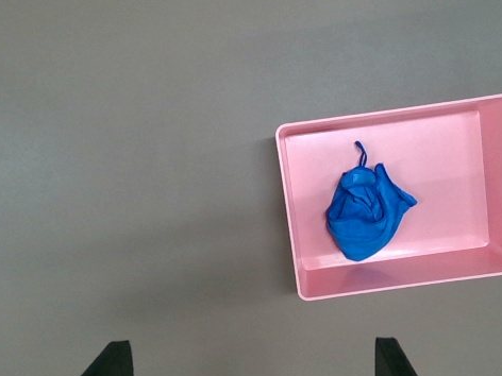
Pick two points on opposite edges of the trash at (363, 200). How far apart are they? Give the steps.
Real span ~ 12.2 cm
Opposite edges: (331, 233), (389, 175)
Span in pixels = sqrt((389 - 331)**2 + (233 - 175)**2) = 82 px
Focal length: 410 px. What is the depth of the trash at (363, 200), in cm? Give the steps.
Depth = focal length * real span / span in pixels = 410 * 12.2 / 82 = 61.0 cm
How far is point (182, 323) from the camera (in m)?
0.670
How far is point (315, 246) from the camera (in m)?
0.652
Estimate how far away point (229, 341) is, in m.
0.673
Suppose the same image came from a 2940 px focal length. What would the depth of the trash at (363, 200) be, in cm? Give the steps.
Depth = focal length * real span / span in pixels = 2940 * 12.2 / 82 = 437.4 cm
